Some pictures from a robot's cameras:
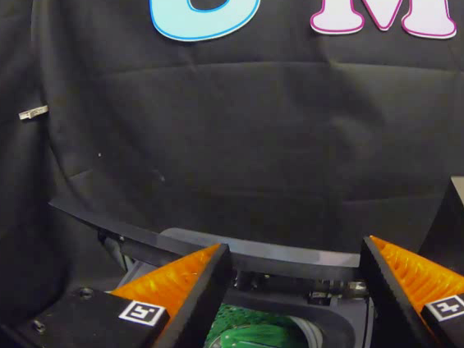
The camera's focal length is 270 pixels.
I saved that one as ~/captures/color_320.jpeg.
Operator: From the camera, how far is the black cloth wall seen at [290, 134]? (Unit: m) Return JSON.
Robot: {"answer_m": 0.554}
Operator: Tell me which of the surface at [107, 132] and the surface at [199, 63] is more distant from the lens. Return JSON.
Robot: {"answer": "surface at [107, 132]"}
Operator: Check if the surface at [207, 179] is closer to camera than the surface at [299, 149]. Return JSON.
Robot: {"answer": false}
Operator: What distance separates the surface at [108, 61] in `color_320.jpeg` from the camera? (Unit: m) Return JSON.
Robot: {"answer_m": 0.590}
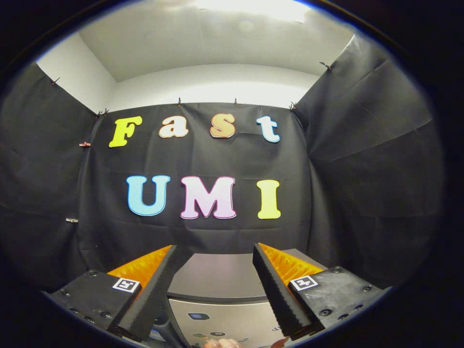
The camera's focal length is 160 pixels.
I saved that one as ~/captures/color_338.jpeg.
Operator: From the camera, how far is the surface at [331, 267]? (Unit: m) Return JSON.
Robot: {"answer_m": 0.650}
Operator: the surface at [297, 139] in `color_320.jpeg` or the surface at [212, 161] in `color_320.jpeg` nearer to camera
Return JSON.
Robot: {"answer": "surface at [297, 139] in `color_320.jpeg`"}
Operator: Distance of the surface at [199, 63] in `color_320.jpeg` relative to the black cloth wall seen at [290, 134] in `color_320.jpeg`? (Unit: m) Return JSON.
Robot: {"answer_m": 0.266}
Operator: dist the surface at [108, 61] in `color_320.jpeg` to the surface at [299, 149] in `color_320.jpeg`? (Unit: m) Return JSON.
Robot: {"answer_m": 0.545}
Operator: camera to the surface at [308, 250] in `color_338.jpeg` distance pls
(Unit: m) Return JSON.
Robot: {"answer_m": 0.854}
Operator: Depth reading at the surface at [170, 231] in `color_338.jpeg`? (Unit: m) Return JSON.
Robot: {"answer_m": 0.837}
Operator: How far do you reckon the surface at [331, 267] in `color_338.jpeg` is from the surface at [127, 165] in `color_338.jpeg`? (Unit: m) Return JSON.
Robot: {"answer_m": 1.579}
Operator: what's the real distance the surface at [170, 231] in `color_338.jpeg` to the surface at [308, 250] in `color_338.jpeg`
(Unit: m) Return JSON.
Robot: {"answer_m": 0.911}
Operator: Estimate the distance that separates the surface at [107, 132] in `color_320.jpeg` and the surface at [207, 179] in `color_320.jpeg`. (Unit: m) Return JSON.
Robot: {"answer_m": 0.332}
